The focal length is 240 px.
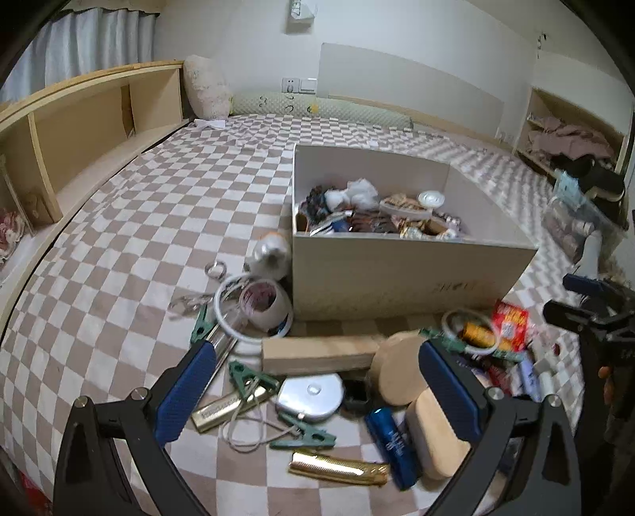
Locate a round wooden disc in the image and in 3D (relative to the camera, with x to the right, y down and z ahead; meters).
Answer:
(401, 373), at (0.073, 0.087, 0.187)

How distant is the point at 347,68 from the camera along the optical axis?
87.8cm

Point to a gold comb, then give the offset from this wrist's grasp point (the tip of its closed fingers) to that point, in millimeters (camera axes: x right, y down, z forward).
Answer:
(337, 470), offset (17, 116, 8)

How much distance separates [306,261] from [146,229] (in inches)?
11.78

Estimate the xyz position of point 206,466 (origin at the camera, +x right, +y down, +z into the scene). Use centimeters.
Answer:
(-8.5, 15.1, 13.0)

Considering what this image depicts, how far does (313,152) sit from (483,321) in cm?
36.2

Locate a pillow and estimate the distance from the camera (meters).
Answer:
(206, 93), 0.684 meters

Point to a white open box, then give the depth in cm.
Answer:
(397,278), 22.1 cm

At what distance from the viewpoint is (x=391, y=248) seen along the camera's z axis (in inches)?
7.67

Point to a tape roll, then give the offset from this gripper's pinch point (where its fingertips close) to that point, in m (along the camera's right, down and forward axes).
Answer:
(264, 303), offset (-0.050, -0.004, 0.104)

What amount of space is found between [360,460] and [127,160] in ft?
2.625

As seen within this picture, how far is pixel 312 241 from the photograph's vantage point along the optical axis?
18.5cm

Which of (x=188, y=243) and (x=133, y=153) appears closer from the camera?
(x=188, y=243)

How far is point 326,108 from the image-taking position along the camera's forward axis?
93.9cm

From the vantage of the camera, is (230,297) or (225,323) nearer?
(225,323)

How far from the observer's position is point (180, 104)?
68.3 centimetres

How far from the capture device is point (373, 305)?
0.819 feet

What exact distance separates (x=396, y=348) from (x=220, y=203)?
0.375 meters

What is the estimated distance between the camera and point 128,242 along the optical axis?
0.956 feet

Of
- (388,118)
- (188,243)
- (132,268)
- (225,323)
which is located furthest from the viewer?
(388,118)

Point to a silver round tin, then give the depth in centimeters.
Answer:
(311,397), 18.3 centimeters

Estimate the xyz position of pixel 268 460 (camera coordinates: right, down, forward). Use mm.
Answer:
(-36, 147, 146)

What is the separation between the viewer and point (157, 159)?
51.0 cm
